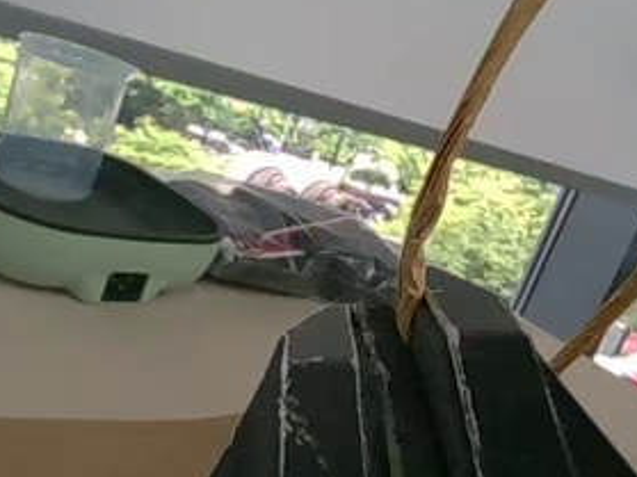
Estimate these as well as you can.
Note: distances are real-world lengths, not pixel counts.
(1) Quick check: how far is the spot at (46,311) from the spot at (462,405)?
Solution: ~44.3 cm.
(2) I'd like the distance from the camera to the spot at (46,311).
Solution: ~48.2 cm.
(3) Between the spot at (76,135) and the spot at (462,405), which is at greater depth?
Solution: The spot at (76,135).
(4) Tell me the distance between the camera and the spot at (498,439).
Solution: ~6.5 cm.
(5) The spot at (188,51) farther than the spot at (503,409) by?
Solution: ~79.3 cm.
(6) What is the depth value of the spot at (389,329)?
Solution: ~8.5 cm.
